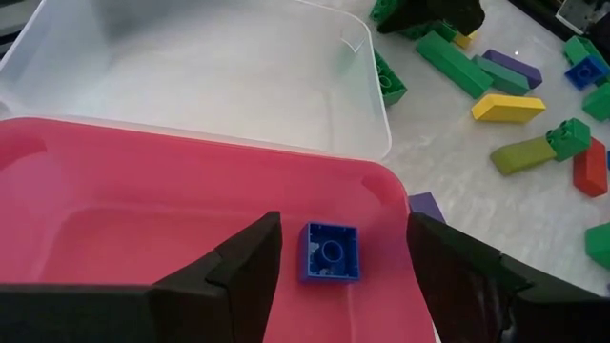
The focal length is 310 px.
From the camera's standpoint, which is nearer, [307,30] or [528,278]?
[528,278]

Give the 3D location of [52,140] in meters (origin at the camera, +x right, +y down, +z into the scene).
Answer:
(-0.110, -0.015, 0.132)

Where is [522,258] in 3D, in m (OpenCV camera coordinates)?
(0.178, 0.069, 0.253)

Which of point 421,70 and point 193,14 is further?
point 421,70

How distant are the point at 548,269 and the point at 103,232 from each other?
0.330 m

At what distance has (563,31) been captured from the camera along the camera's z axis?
48.4 cm

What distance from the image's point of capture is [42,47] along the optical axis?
0.149 meters

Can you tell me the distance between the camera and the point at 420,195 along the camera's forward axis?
0.762 ft

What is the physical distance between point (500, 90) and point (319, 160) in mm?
317

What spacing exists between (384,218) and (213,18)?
0.187 m

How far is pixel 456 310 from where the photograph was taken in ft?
0.244

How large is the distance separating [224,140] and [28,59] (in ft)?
0.316

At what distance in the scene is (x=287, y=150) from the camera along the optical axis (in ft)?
0.500

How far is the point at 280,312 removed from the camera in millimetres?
179

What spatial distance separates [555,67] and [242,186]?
1.629ft

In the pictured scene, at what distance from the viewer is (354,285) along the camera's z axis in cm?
19.4

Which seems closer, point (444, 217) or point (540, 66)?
point (444, 217)

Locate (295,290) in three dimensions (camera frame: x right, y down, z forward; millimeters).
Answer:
(-7, 70, 188)

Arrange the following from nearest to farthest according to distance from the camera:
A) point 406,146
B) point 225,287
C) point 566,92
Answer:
1. point 225,287
2. point 406,146
3. point 566,92

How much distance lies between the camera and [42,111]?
0.510 ft

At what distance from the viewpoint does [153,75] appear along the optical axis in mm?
231

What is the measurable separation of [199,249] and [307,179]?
0.077 m

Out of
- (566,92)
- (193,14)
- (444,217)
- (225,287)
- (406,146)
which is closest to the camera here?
(225,287)
